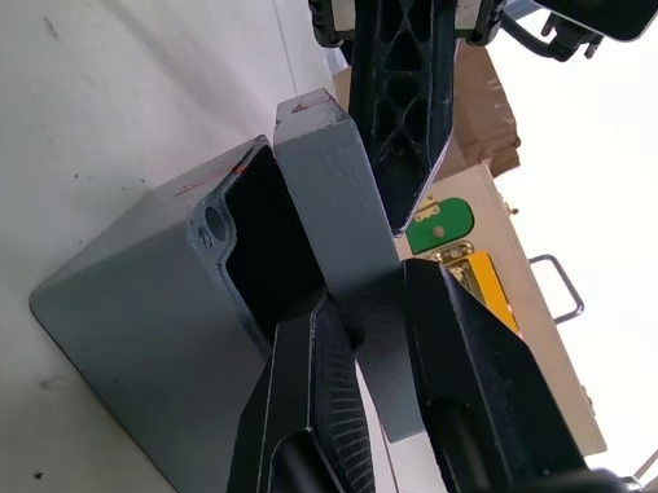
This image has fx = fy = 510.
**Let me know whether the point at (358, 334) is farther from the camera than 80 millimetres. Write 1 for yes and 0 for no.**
1

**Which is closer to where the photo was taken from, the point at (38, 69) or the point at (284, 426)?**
the point at (284, 426)

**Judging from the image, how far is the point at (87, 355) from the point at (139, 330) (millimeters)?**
14 millimetres

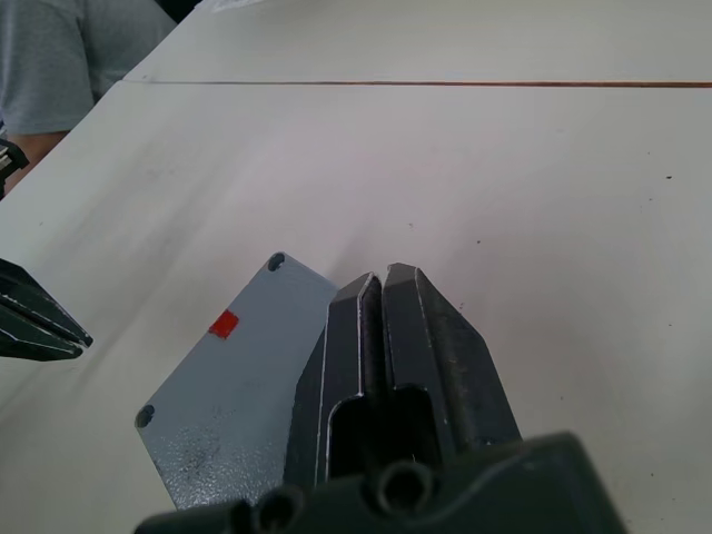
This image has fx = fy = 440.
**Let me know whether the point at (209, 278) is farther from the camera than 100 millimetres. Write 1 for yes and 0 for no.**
1

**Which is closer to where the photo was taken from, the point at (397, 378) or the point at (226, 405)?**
the point at (397, 378)

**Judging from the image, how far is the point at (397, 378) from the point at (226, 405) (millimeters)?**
61 millimetres

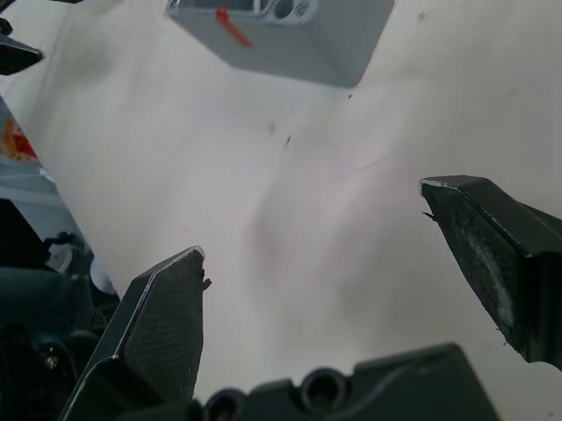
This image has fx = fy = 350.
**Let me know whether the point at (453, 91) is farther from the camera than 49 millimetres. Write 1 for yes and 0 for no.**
1

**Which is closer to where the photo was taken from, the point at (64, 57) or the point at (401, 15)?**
the point at (401, 15)

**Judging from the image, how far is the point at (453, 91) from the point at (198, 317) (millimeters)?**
114 millimetres

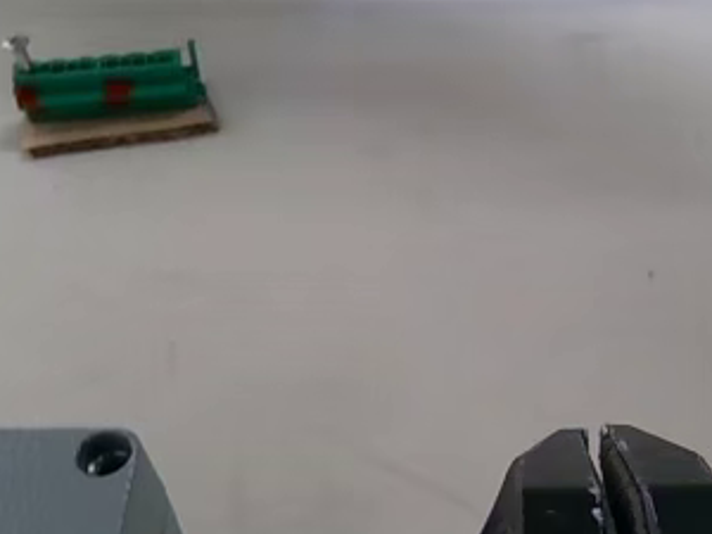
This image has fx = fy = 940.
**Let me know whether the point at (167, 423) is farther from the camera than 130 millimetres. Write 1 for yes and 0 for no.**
1

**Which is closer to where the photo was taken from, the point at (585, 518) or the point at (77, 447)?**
the point at (585, 518)

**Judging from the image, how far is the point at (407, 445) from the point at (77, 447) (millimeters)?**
77 millimetres

